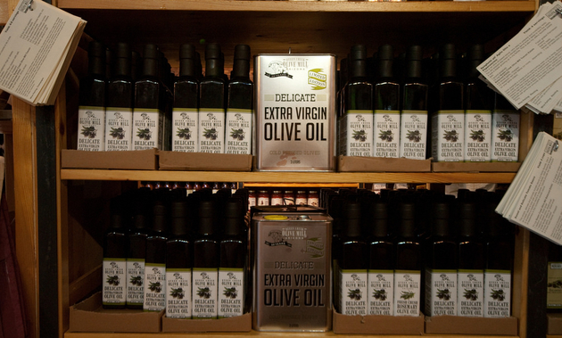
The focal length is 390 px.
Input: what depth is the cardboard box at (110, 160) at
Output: Around 75.4 cm.
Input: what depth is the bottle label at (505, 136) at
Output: Around 77.8 cm.
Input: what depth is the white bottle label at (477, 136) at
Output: Around 78.0 cm.
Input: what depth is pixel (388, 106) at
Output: Around 78.1 cm.
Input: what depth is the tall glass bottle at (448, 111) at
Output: Around 77.8 cm.
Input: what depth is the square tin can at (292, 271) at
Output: Around 77.4 cm.
